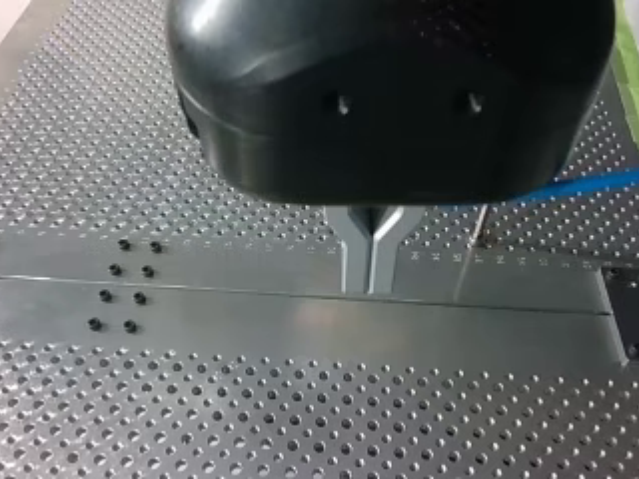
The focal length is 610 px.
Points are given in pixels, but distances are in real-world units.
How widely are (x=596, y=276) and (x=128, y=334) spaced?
423mm

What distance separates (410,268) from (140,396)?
26.1 centimetres

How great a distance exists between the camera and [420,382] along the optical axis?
19.21 inches

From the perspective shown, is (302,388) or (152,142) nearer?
(302,388)

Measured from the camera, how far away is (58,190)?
2.058 feet

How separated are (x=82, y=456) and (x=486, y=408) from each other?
0.308 metres

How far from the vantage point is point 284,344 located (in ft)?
1.669

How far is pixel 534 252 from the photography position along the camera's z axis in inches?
22.83

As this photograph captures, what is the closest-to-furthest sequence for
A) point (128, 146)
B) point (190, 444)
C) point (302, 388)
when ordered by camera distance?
point (190, 444) < point (302, 388) < point (128, 146)

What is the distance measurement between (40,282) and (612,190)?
1.869ft

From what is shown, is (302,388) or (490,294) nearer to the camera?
(302,388)

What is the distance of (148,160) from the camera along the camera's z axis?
659 millimetres

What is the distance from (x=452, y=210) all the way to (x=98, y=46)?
1.678ft

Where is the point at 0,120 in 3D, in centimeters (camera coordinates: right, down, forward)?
(-36.3, -13.5, 70.0)

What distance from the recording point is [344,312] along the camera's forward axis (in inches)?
20.92

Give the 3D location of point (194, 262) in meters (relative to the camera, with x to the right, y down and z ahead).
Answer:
(-0.117, 0.022, 0.566)

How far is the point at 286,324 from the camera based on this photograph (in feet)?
1.712

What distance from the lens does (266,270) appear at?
1.843 feet

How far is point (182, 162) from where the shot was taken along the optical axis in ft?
2.158

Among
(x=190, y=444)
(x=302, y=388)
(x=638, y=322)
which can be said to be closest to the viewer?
(x=190, y=444)

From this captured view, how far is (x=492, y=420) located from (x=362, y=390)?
0.336 ft

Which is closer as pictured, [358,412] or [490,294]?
[358,412]

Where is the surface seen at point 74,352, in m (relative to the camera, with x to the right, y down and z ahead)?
(-0.202, 0.093, 0.501)
